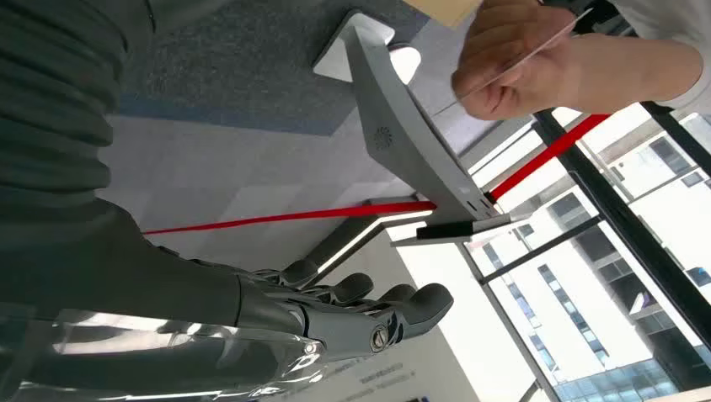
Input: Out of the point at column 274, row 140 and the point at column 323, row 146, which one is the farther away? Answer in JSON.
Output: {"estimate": "point at column 323, row 146"}
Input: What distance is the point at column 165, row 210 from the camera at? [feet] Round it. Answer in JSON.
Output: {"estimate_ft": 7}
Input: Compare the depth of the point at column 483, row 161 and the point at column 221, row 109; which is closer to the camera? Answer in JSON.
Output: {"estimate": "point at column 221, row 109"}
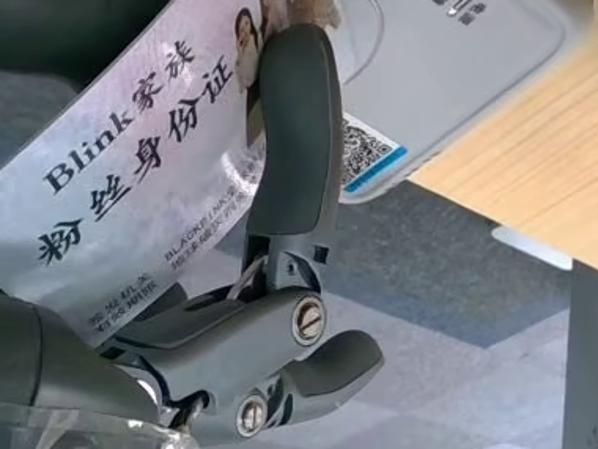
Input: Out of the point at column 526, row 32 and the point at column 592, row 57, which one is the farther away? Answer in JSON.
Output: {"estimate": "point at column 592, row 57"}
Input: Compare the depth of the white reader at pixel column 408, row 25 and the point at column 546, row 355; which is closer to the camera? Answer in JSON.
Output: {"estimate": "white reader at pixel column 408, row 25"}
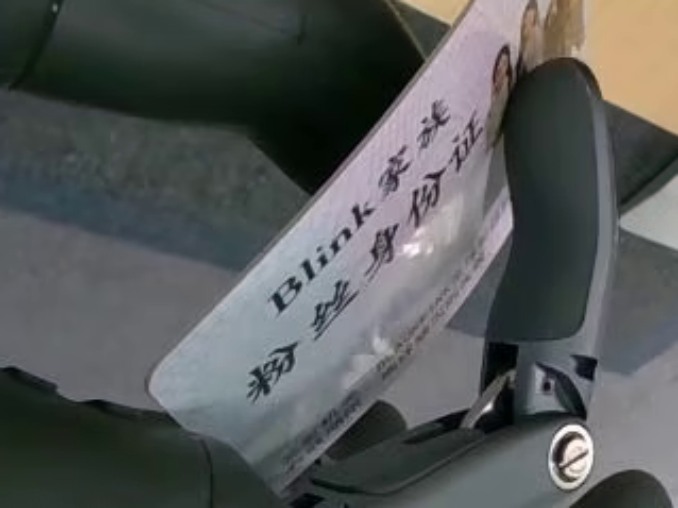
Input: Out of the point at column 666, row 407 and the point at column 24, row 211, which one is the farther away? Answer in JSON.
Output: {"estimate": "point at column 666, row 407"}
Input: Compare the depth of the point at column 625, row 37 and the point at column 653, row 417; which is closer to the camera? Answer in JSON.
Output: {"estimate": "point at column 625, row 37"}
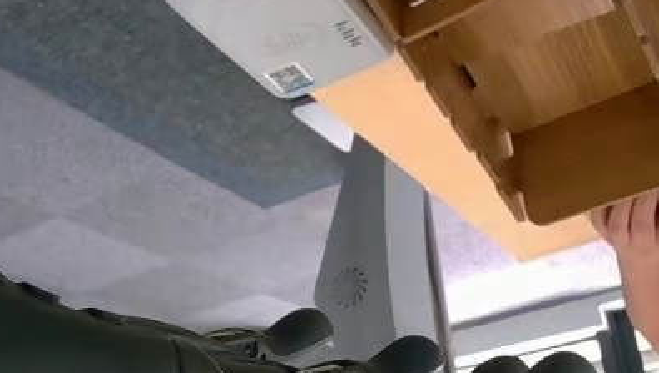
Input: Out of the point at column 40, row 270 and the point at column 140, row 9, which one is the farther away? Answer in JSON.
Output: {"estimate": "point at column 40, row 270"}
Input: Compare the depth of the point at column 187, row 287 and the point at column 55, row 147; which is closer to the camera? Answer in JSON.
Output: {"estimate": "point at column 55, row 147"}
